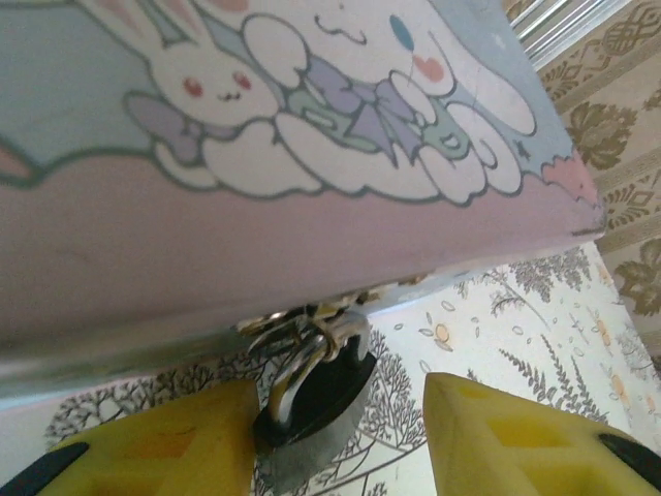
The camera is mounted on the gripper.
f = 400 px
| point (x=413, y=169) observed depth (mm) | 59 |
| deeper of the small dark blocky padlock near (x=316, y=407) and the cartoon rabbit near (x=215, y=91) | small dark blocky padlock |
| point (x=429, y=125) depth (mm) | 67 |
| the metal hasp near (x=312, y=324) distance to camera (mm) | 73 |
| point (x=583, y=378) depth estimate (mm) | 219 |
